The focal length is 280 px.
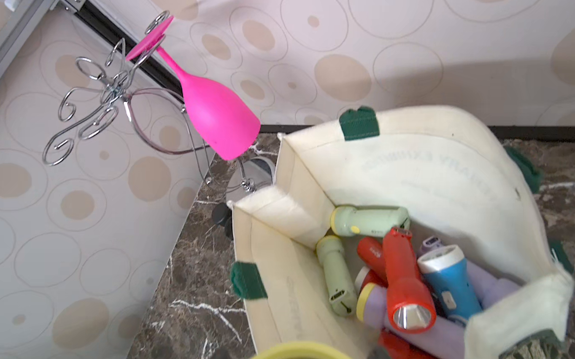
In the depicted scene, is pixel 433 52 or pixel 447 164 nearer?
pixel 447 164

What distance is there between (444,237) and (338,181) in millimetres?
151

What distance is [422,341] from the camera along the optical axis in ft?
0.899

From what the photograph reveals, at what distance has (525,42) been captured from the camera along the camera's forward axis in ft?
1.099

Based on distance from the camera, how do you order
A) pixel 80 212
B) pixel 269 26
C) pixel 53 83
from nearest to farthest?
pixel 269 26, pixel 53 83, pixel 80 212

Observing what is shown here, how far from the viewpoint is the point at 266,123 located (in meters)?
0.752

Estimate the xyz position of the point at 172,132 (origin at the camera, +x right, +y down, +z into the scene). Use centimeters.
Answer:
(-29.7, -11.0, 76.2)

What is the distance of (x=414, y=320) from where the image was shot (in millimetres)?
262

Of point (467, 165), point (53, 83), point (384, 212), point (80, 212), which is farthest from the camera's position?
point (80, 212)

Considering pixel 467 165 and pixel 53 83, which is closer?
pixel 467 165

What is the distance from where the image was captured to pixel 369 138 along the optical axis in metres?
0.308

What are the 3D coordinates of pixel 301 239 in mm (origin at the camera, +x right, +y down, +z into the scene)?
(23, 91, 444)

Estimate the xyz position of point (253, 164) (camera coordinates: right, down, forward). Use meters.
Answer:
(-0.077, -0.030, 0.660)

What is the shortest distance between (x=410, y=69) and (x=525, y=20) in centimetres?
14.0

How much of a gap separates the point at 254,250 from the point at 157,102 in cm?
55.2

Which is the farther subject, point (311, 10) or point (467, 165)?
point (311, 10)

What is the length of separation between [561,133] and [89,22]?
820 mm

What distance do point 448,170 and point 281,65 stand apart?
364 mm

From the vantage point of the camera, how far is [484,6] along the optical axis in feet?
1.056

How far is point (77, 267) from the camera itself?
617 millimetres

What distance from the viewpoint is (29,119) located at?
1.793ft

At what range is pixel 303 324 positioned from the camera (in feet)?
0.969

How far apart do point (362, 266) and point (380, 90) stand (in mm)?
281
